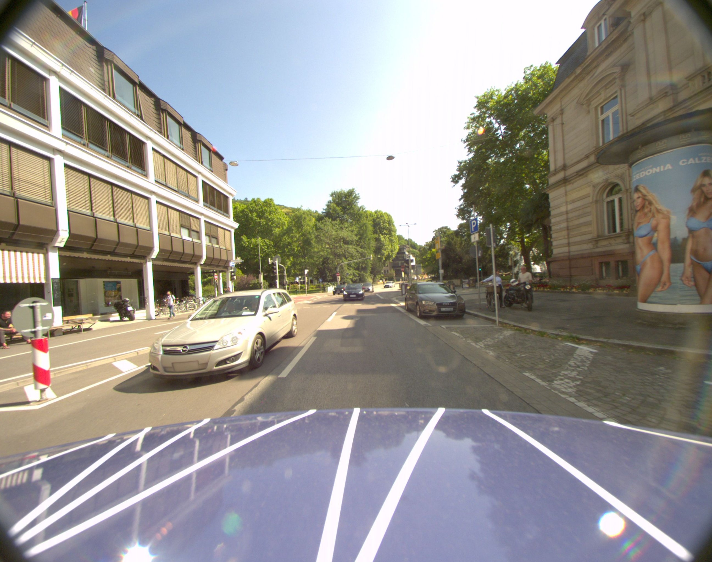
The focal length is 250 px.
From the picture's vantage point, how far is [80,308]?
1510 cm

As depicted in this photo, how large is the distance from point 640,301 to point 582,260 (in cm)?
1028

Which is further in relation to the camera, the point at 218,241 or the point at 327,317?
the point at 218,241

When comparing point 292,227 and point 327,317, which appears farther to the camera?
point 292,227

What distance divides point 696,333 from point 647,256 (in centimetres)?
180

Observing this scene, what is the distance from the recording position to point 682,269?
532 centimetres

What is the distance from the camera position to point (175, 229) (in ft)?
55.7

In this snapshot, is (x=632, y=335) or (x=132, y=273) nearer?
(x=632, y=335)

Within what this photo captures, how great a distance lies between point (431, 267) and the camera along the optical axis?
247 ft

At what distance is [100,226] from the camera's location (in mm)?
11831

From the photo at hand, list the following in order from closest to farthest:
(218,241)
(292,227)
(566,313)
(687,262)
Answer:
(687,262) < (566,313) < (218,241) < (292,227)

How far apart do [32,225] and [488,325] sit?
17.0 meters

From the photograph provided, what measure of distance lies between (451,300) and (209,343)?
313 inches

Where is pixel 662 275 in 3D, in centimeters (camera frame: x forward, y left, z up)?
(558, -681, 20)

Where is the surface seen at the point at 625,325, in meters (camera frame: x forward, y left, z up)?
(6.55, -7.02, -1.09)

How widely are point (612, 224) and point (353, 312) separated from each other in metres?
14.4

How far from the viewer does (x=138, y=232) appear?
45.4 ft

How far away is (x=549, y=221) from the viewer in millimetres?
17471

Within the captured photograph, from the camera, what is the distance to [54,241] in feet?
33.4

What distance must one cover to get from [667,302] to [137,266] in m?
24.8

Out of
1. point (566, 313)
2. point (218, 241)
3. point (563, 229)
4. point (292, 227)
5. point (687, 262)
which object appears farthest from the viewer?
point (292, 227)

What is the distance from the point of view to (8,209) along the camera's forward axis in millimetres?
8744

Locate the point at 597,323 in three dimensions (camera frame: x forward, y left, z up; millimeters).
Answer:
(7027, -6735, -1108)
